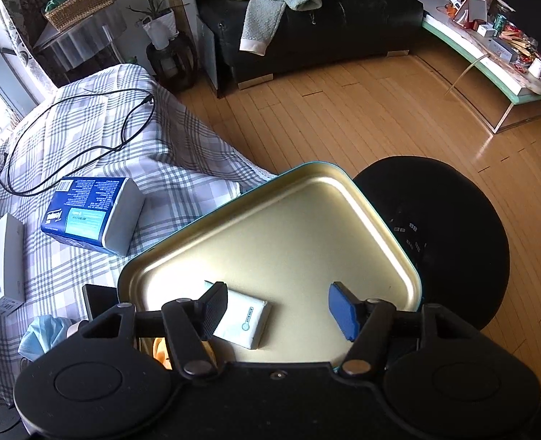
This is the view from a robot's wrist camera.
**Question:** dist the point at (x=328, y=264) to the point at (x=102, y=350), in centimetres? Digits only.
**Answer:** 25.0

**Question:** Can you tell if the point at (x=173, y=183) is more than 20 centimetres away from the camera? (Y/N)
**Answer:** Y

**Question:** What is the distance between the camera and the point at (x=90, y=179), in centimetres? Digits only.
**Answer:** 32.1

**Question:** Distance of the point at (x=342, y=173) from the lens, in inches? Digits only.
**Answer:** 11.5

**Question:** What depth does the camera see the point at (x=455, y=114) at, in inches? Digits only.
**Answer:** 35.6

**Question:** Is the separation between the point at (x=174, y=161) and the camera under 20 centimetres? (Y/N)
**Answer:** N

